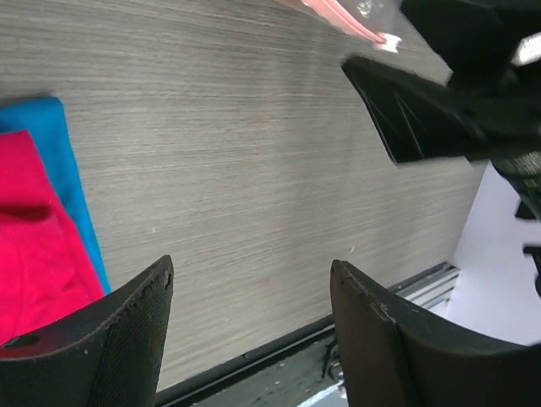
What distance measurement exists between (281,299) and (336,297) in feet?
1.072

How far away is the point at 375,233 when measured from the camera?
537mm

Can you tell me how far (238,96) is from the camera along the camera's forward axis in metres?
0.313

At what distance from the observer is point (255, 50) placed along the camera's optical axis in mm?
307

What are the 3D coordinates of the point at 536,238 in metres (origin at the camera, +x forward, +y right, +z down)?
(0.714, 0.476, 0.062)

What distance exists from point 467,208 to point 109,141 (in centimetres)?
66.3

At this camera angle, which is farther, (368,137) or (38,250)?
(368,137)

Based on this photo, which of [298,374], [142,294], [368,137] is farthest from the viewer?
[298,374]

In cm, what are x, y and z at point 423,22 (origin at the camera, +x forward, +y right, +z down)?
(28.6, 10.8, -12.8)

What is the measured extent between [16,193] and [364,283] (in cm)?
17.6

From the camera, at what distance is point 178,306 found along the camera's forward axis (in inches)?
13.88

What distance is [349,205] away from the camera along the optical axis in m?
0.473

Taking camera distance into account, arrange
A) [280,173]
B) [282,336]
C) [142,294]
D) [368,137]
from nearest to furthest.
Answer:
[142,294] → [280,173] → [368,137] → [282,336]

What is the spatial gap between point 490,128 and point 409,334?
0.176m

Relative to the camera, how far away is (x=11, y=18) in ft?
0.667

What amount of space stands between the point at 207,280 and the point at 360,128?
0.735 feet

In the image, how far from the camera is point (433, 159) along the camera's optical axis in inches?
10.23

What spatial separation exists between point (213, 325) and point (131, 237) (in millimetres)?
144

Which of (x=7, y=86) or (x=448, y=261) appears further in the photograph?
(x=448, y=261)

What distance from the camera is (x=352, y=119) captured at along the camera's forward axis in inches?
16.34

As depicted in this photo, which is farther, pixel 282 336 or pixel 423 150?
pixel 282 336

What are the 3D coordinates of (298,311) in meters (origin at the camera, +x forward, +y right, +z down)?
(0.485, 0.033, 0.132)

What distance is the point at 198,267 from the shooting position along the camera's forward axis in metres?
0.350
